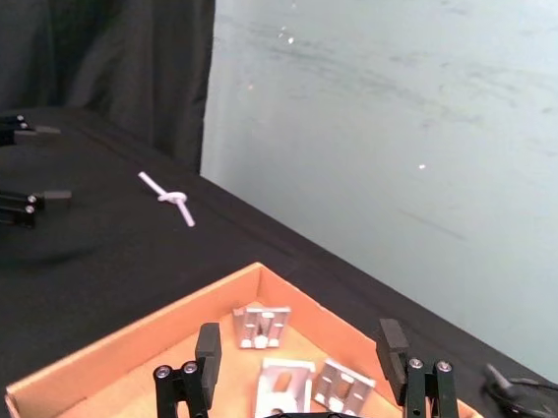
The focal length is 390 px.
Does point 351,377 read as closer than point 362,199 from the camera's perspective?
Yes

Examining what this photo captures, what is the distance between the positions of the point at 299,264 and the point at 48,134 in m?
0.273

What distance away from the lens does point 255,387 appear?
0.279 metres

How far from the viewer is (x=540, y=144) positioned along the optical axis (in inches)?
21.60

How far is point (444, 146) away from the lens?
2.065 feet

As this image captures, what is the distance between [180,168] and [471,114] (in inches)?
17.67

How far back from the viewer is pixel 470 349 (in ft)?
1.169

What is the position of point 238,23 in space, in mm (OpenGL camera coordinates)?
(-86, 396, -819)

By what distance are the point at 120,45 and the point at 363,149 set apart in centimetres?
51.5

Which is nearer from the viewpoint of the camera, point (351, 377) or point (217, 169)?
point (351, 377)

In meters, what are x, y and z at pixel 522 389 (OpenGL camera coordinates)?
(0.188, -0.141, -0.302)

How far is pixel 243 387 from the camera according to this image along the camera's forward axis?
27.7 cm

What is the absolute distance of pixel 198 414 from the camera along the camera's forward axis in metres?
0.120

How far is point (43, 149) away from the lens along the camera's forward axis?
1.826 ft

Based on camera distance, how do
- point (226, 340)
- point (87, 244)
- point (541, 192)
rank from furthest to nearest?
1. point (541, 192)
2. point (87, 244)
3. point (226, 340)

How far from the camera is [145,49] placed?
0.765 metres

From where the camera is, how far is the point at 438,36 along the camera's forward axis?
23.31 inches

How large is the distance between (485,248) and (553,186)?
136 millimetres

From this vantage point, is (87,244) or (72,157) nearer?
(87,244)

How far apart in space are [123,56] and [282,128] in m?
0.350

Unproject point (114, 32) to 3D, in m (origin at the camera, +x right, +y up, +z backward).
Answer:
(-0.316, 0.339, -0.732)

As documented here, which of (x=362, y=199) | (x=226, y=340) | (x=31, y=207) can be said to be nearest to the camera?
(x=31, y=207)

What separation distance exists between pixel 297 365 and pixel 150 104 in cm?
71.5
